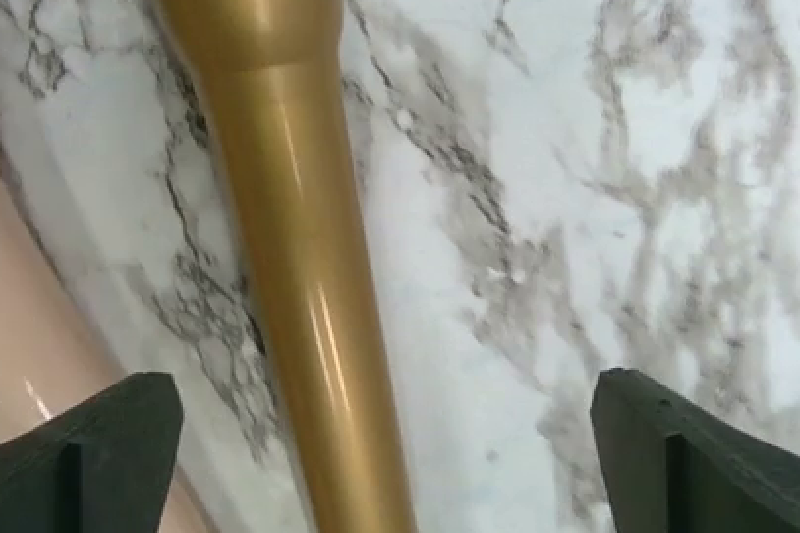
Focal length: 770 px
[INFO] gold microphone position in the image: (285, 205)
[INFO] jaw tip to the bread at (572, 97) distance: Not found
